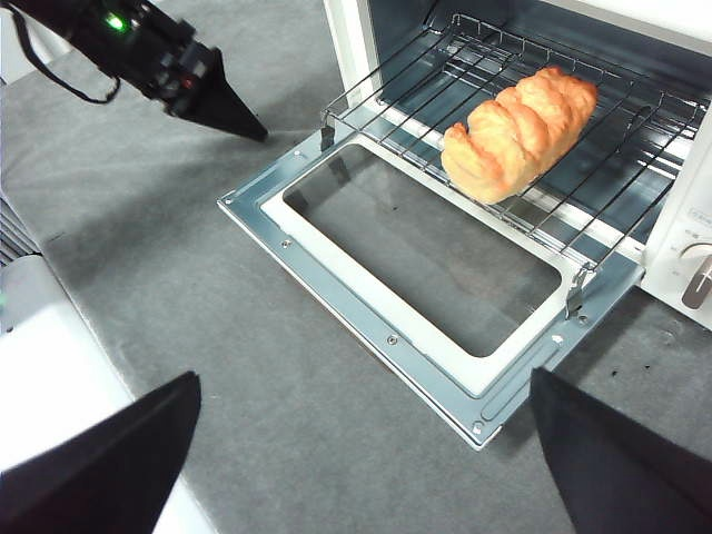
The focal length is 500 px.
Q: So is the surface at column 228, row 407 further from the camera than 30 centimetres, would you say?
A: Yes.
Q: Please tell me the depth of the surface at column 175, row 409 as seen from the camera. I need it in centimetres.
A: Its depth is about 10.7 centimetres.
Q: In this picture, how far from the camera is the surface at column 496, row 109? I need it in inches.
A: Looks like 12.4 inches.
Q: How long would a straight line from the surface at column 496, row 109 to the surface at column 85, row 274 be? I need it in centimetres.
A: Looks like 38.8 centimetres.
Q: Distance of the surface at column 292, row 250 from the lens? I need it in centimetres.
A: 39.2 centimetres or so.
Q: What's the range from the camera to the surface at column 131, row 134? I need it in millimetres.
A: 576 millimetres, roughly.
